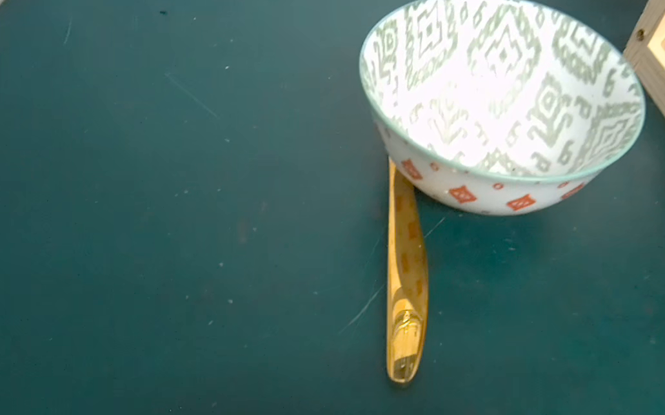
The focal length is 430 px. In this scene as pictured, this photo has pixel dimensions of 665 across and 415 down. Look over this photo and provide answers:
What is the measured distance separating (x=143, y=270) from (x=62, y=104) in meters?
0.127

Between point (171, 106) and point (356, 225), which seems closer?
point (356, 225)

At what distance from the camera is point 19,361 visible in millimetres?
174

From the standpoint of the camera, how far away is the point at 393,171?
8.39 inches

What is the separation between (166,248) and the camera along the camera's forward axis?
0.202 metres

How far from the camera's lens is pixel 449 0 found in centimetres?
22.6

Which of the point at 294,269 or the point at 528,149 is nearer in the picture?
the point at 294,269

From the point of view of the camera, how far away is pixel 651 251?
182 mm

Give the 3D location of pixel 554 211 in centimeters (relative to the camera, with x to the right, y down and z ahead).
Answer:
(11.0, 0.2, 20.2)

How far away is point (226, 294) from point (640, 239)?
0.191m

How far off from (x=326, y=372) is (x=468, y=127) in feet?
0.472

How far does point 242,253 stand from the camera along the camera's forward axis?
0.197 metres

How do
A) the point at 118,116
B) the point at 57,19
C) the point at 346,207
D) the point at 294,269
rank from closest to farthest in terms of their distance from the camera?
1. the point at 294,269
2. the point at 346,207
3. the point at 118,116
4. the point at 57,19

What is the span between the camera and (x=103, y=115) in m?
0.263

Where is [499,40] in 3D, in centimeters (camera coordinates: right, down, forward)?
(8.9, -8.2, 22.7)

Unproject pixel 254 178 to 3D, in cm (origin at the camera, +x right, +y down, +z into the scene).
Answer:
(-3.6, -1.2, 22.6)

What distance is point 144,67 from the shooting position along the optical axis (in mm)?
291

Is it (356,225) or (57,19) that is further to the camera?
(57,19)

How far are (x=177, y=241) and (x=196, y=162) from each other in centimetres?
4.7

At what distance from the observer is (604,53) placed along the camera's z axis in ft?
0.621

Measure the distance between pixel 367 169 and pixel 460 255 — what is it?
6.6cm

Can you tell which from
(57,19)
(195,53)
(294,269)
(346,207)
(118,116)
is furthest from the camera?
(57,19)

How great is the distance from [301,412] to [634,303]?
144 millimetres
